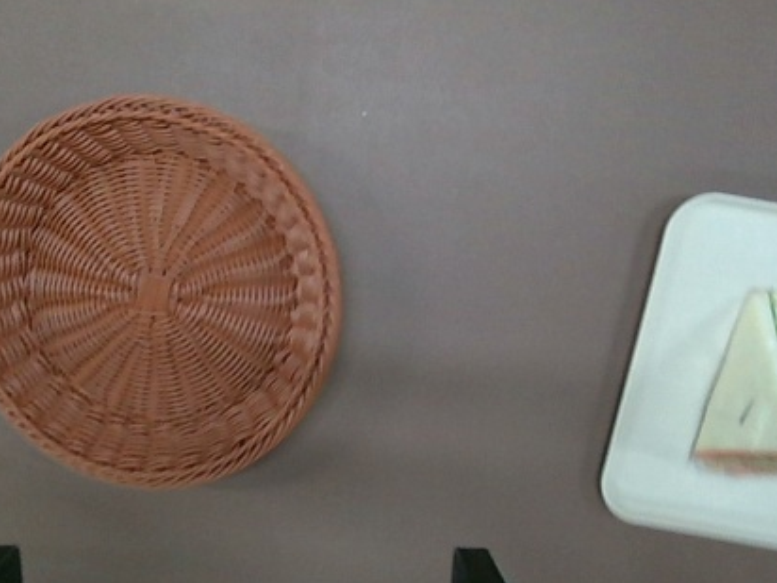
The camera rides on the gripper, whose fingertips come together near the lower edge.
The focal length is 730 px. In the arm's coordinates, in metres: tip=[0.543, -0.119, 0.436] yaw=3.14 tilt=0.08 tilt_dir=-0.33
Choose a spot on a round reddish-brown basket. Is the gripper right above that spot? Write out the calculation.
Round reddish-brown basket: at (151, 287)
Spot straight below the gripper: (316, 324)
Gap right in the picture ≈ -0.133 m
Gap up in the picture ≈ 0.024 m
Picture right, in the arm's axes = (cos(yaw), sin(yaw)) = (cos(3.14), sin(3.14)) = (-1.000, 0.002)
Picture up, in the arm's axes = (-sin(yaw), cos(yaw)) = (-0.002, -1.000)
Move = gap right · picture right + gap up · picture up = -0.133 · (-1.000, 0.002) + 0.024 · (-0.002, -1.000) = (0.133, -0.024) m
Goal = tip + move = (0.543, -0.119) + (0.133, -0.024) = (0.676, -0.143) m
Length of the move = √(0.133² + (-0.024)²) = 0.135 m
Lined up (within 0.02 m)? 0.135 ≥ 0.02, so no
